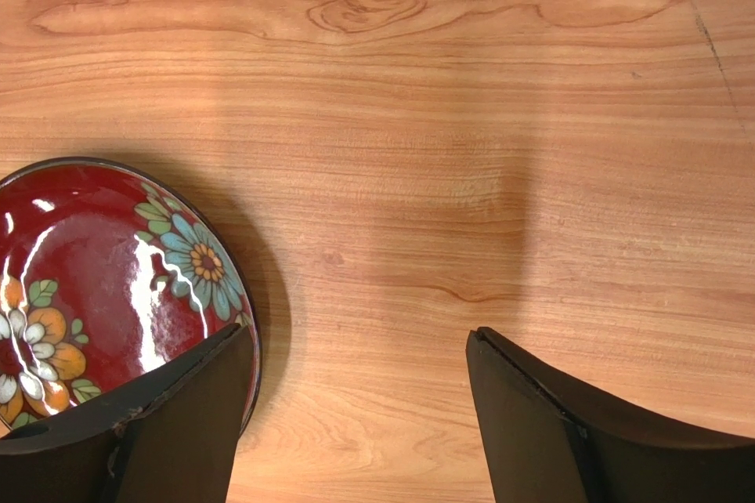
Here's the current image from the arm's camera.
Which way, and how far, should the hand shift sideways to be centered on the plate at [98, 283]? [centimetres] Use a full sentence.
The side-to-side move that centers the gripper on the plate at [98, 283] is 12.1 centimetres to the left.
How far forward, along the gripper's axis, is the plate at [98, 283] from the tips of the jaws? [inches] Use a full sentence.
Along the gripper's pointing direction, the plate at [98, 283] lies ahead of the fingertips by 2.6 inches.
